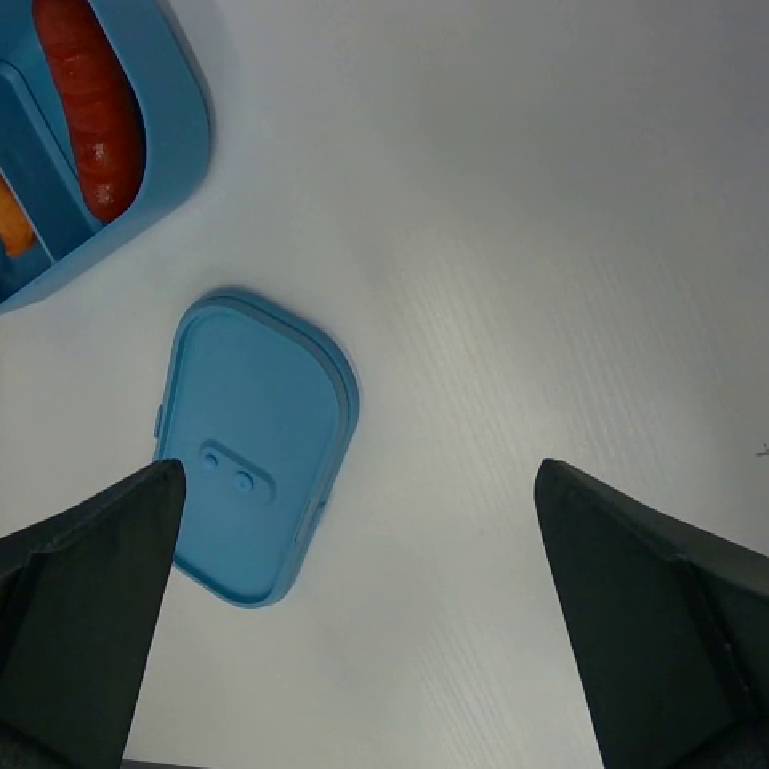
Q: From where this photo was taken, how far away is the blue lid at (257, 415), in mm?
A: Roughly 307 millimeters.
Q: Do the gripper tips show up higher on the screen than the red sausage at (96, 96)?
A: No.
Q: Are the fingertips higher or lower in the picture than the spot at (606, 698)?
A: The fingertips are higher in the picture.
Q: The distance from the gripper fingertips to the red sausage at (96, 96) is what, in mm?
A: 202 millimeters away.
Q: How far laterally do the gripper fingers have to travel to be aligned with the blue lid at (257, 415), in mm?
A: I'd say 51 millimeters to the left.
